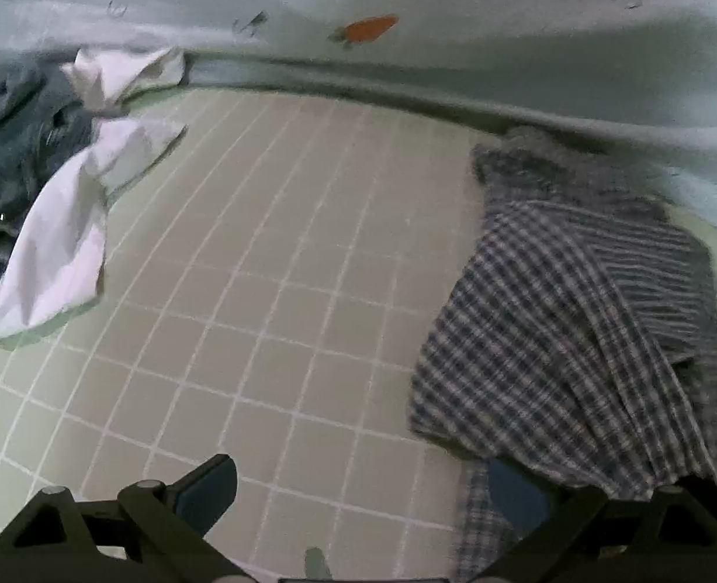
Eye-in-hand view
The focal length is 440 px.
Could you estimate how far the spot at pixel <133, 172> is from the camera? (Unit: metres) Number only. 0.383
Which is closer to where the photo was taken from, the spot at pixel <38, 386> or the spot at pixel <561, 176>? spot at pixel <38, 386>
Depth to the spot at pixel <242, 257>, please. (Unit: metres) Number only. 0.329
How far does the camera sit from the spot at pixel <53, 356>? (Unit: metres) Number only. 0.264
